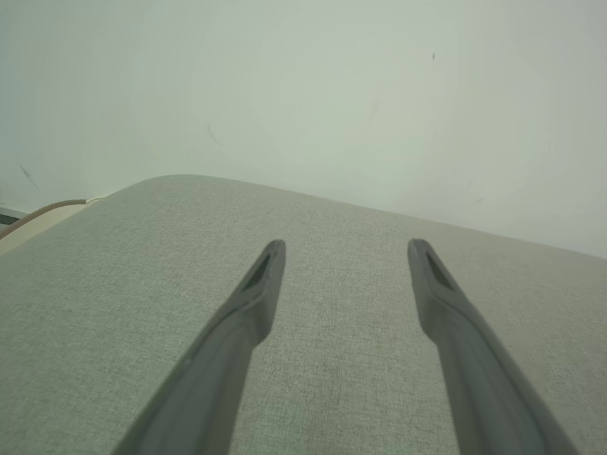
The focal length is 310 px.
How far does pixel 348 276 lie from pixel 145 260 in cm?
18.8

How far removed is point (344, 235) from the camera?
14.51 inches

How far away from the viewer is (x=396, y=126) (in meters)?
0.575

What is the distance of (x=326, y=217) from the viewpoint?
411 millimetres

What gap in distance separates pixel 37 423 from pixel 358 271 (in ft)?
0.807

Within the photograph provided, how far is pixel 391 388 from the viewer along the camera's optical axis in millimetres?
208

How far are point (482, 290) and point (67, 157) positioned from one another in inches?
33.57

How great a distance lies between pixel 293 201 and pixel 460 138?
0.365 metres

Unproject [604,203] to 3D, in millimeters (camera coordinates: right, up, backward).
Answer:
(632, 49, -564)

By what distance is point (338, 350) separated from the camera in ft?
0.751

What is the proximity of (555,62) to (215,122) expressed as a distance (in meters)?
0.642

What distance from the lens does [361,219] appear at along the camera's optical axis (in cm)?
41.9

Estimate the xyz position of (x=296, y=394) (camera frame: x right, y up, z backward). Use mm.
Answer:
(-4, -107, -203)

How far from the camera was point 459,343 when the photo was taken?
0.214 ft

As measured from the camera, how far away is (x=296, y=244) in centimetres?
33.9

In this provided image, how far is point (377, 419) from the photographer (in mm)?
192

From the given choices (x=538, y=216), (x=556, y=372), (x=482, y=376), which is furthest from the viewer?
(x=538, y=216)

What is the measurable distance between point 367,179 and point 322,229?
29.6cm

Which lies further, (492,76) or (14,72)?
(14,72)

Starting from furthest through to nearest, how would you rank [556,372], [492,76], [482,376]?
[492,76] → [556,372] → [482,376]

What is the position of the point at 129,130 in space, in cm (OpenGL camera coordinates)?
(-35.8, 20.2, -67.7)

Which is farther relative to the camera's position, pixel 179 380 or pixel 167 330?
pixel 167 330

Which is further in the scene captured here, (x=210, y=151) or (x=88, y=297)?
(x=210, y=151)
